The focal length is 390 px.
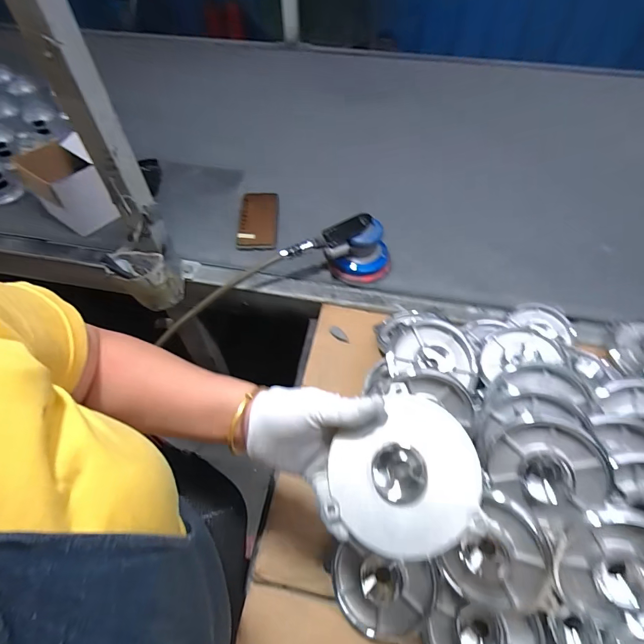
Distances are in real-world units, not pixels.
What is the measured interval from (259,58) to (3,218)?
110.8 centimetres

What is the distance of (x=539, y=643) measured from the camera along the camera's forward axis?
14.85 inches

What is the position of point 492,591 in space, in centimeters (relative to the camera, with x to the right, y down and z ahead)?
(16.7, 26.4, 38.0)

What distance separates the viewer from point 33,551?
0.173 m

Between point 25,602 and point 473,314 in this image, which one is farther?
point 473,314

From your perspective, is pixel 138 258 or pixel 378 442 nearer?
pixel 378 442

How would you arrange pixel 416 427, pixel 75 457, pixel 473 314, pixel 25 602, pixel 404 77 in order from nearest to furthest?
pixel 25 602 → pixel 75 457 → pixel 416 427 → pixel 473 314 → pixel 404 77

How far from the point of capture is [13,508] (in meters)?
0.176

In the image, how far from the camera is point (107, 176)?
0.550 metres

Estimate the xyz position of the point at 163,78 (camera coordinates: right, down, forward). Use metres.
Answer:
(-0.682, -1.049, 1.671)

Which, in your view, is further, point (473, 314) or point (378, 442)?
point (473, 314)

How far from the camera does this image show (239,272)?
2.373 ft

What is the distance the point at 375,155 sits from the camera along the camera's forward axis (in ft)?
5.539

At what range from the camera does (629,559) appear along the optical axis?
13.54 inches

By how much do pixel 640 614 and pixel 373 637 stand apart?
0.793 feet

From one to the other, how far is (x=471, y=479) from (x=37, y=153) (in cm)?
93.2

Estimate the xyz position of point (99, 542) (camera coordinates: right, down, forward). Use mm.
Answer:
(-112, 111, 196)

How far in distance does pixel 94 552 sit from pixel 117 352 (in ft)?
0.695

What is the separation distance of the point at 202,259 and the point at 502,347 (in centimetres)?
55.1

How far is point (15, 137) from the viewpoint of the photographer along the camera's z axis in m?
0.945

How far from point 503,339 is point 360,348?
21.3cm

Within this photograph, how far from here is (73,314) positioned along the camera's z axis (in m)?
0.338

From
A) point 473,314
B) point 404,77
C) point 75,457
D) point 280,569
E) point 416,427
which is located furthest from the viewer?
point 404,77
